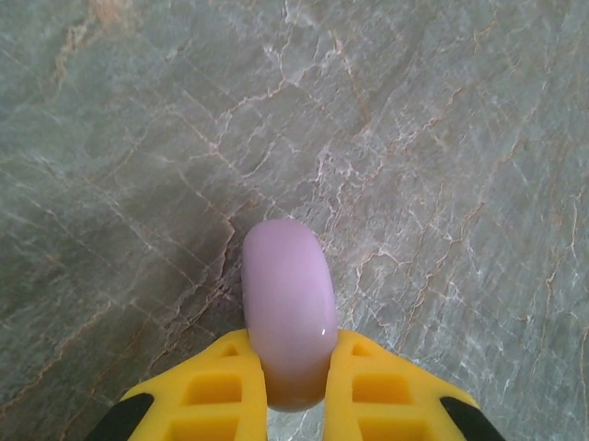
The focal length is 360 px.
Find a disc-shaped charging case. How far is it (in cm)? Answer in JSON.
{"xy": [287, 294], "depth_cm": 7.6}
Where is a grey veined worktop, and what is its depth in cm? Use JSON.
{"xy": [442, 138], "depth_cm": 18.2}
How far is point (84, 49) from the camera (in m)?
0.098
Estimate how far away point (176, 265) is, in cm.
10.8
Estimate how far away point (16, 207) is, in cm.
8.8
